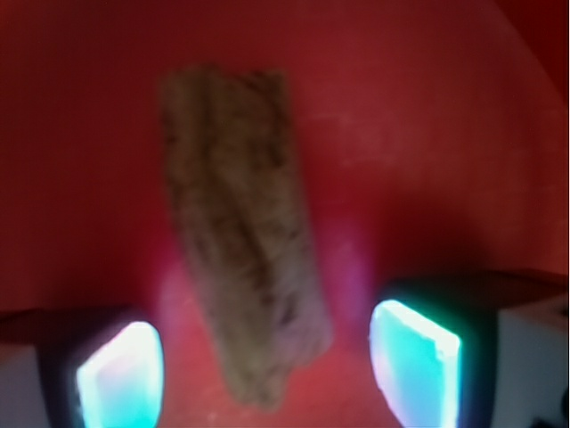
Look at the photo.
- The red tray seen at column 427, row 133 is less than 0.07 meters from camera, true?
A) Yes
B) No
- A)
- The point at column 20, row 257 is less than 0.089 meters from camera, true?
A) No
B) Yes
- B)
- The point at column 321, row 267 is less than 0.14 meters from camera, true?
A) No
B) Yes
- B)
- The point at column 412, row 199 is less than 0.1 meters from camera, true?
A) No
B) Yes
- B)
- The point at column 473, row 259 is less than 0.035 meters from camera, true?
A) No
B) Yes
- A)
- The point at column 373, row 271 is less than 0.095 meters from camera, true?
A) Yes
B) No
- A)
